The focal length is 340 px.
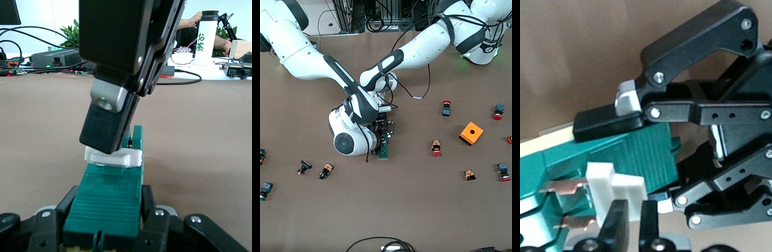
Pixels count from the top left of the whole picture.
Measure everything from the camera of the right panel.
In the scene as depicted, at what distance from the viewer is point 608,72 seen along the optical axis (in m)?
0.192

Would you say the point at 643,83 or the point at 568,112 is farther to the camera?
the point at 568,112

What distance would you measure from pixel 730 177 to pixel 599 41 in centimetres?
10.3

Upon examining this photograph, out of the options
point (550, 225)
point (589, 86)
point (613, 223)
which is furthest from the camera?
point (589, 86)

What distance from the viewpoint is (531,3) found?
6.40 inches

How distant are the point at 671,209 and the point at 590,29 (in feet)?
0.378

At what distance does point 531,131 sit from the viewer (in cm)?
18.9

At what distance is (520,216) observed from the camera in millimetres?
156

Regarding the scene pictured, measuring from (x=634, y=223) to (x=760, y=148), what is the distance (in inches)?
4.66

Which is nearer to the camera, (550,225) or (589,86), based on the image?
(550,225)

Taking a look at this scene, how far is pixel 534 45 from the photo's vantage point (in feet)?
0.561

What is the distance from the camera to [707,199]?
0.704 feet

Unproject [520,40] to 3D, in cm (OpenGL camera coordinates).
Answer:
(-6.2, 4.3, -16.8)

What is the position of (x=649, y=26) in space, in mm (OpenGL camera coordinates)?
(2, 56, -189)

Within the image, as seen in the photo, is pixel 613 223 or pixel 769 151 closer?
pixel 613 223

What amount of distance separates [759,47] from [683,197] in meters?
0.095

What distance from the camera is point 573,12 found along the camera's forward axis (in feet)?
0.562

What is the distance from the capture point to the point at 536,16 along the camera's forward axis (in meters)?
0.166

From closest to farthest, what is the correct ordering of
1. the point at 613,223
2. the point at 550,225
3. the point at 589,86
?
the point at 613,223
the point at 550,225
the point at 589,86

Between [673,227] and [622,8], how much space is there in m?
0.163

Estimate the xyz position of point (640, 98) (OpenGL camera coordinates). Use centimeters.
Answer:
(-0.3, 1.4, -17.2)

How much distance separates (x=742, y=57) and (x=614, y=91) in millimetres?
74

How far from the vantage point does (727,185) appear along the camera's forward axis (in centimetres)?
19.5
